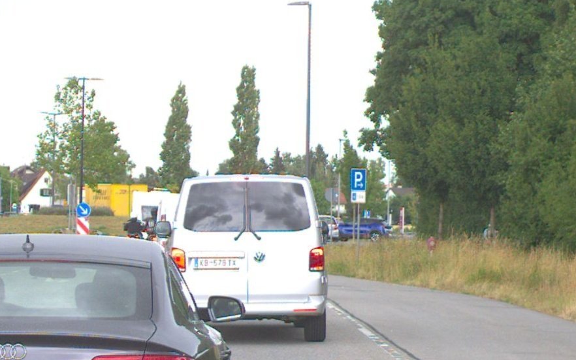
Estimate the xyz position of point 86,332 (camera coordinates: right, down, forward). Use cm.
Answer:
(-81, 61, 896)

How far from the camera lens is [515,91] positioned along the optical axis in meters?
68.6

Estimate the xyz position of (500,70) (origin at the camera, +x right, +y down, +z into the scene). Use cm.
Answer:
(654, -336, 6917)

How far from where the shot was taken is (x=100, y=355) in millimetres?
8928

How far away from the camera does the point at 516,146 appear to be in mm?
62372

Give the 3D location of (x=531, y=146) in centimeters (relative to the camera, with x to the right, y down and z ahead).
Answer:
(672, -91, 6198)

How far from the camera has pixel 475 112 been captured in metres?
69.8

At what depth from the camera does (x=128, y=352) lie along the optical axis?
29.2ft

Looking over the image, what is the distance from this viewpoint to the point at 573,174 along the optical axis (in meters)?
57.6

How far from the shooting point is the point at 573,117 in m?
59.5

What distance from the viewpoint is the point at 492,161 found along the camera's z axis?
2676 inches

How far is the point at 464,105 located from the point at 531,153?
1431 centimetres

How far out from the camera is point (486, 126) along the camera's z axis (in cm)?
6833
